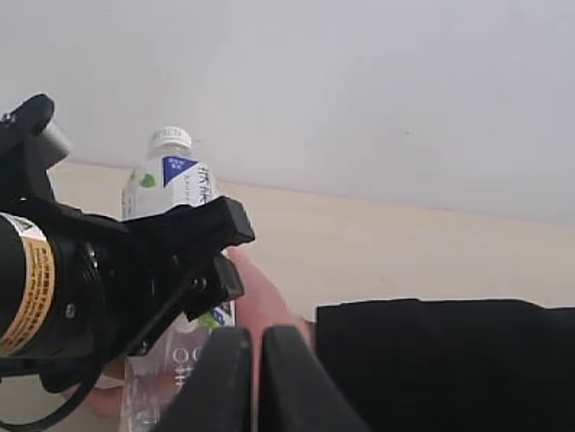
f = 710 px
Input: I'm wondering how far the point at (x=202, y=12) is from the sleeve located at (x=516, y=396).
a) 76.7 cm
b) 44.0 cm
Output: b)
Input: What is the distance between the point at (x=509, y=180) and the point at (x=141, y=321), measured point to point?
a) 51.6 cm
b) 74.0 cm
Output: a)
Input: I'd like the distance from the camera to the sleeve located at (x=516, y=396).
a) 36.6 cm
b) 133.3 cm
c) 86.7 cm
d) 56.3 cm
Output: a)
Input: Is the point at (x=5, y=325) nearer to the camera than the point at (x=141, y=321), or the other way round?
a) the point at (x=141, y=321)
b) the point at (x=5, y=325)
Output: b)
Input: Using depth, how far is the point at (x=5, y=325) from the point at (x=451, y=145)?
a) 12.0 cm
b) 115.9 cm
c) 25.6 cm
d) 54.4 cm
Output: d)
